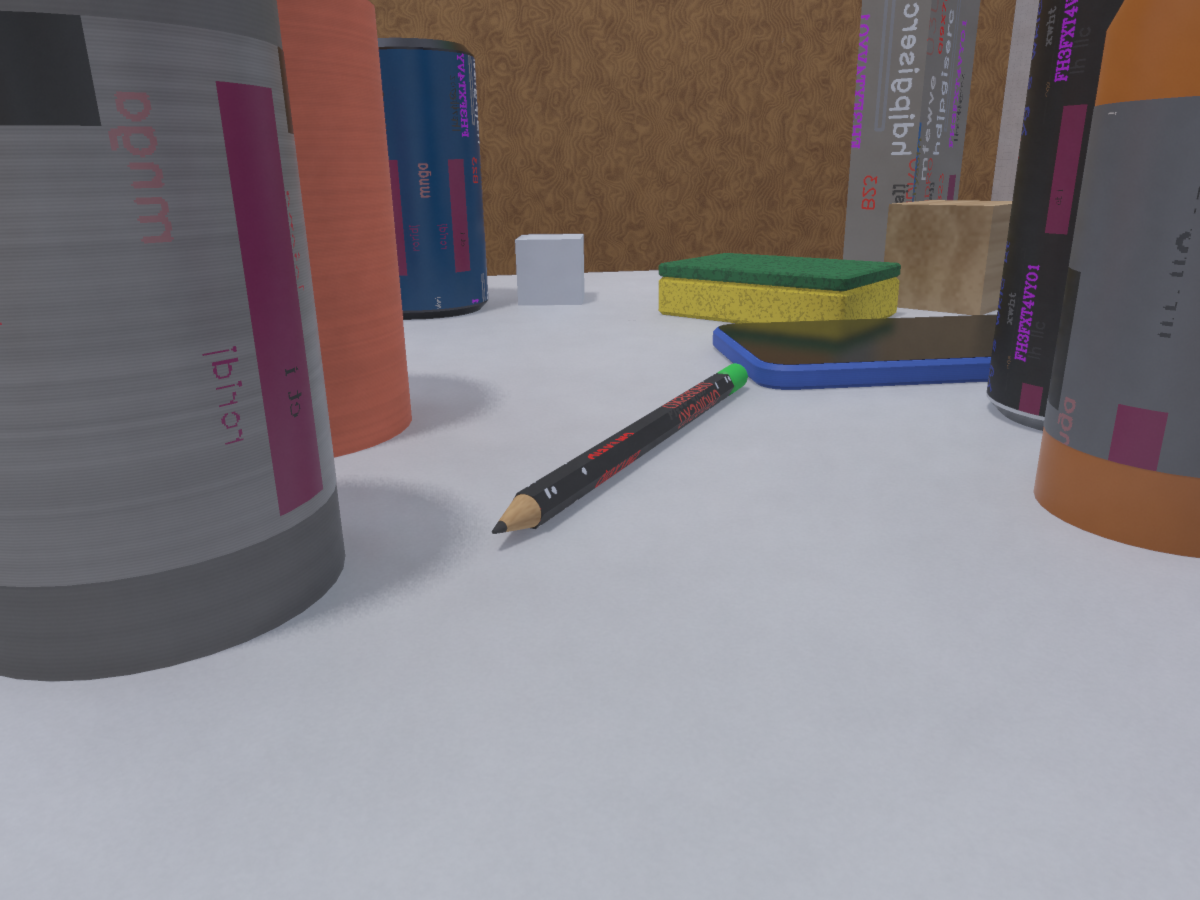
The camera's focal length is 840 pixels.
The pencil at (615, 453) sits 191 mm from the camera.
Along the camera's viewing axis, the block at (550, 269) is 432 mm out.
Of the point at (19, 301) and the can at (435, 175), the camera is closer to the point at (19, 301).
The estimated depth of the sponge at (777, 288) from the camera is 361 mm.
